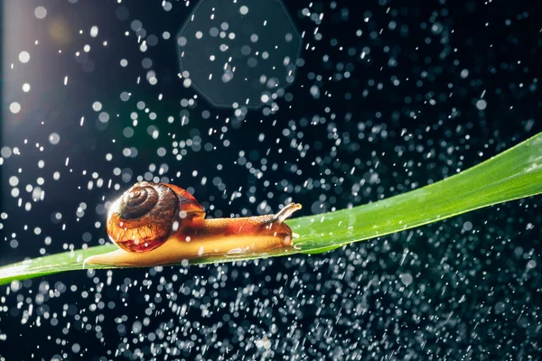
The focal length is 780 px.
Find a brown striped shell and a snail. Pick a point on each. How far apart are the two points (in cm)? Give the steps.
Brown striped shell: pixel (150, 215), depth ≈ 15.5 cm
Snail: pixel (182, 228), depth ≈ 16.1 cm
Offset across the image ≈ 0.7 cm
Depth offset = 16.1 − 15.5 = 0.6 cm
Straight-line distance = √(offset across the image² + depth offset²) = √(0.7² + 0.6²) = 0.9 cm
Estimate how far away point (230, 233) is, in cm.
16.2
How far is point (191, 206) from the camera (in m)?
0.166
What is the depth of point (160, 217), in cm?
15.6
